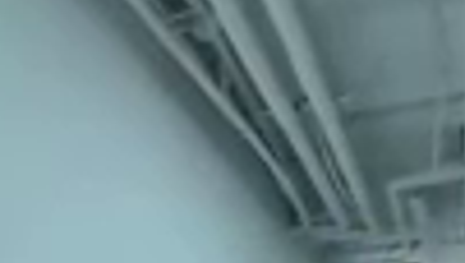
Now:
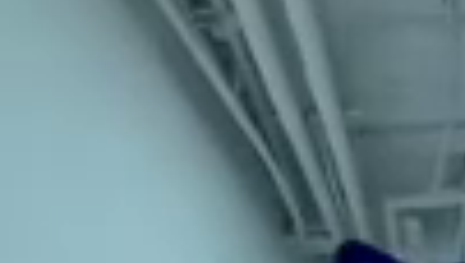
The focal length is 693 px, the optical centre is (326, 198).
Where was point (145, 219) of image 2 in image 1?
[144, 218]
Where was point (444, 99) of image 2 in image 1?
[433, 74]
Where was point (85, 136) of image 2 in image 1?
[77, 152]
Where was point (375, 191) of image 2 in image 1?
[375, 174]
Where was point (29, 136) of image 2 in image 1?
[21, 158]
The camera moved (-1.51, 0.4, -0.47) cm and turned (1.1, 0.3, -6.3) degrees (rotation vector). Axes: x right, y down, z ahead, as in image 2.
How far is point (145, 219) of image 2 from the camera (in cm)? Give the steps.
Same point in image 1: (144, 218)
Lens distortion: small
Without the rotation = (144, 218) rotated by (-1.1, -0.3, 6.3) degrees = (138, 211)
Shift in y = 211 − 219 = -8 px, too small to triangulate
Depth ≈ 211.5 cm
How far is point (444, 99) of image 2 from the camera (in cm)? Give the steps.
Same point in image 1: (433, 74)
Lens distortion: small
Without the rotation = (433, 74) rotated by (-1.1, -0.3, 6.3) degrees = (441, 100)
Shift in x = 441 − 444 = -3 px, too small to triangulate
Depth ≈ 336.5 cm
